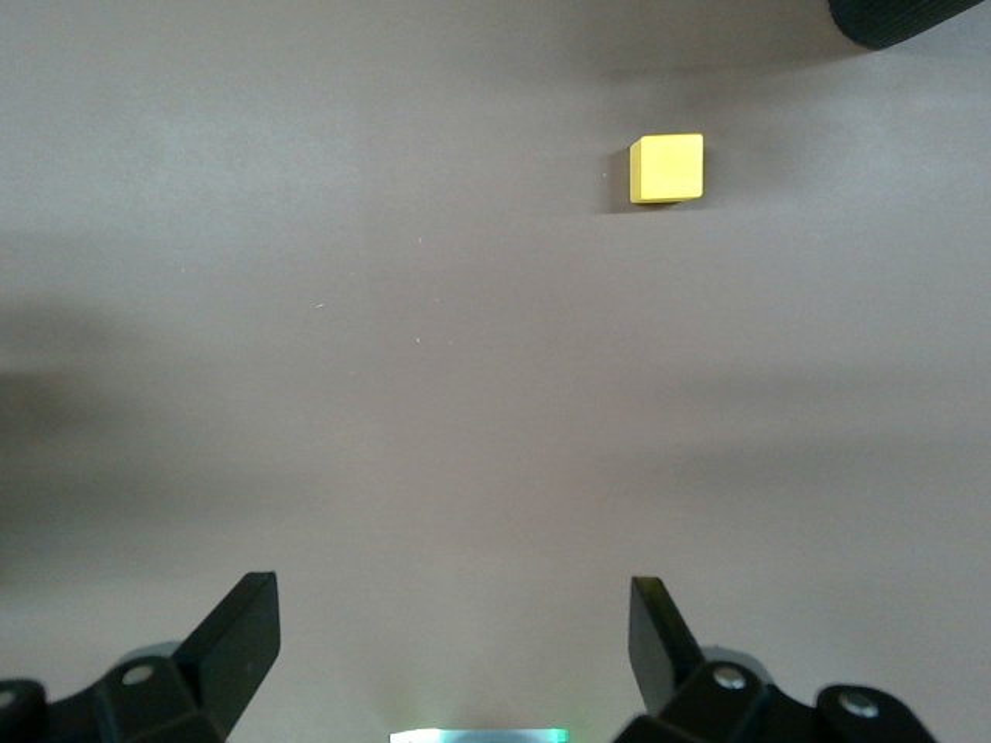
The lateral move that lines the hand up with the yellow block @ (x=666, y=161) is 14.8 centimetres to the right.
The gripper's remaining advance to be level with the yellow block @ (x=666, y=161) is 33.8 centimetres.
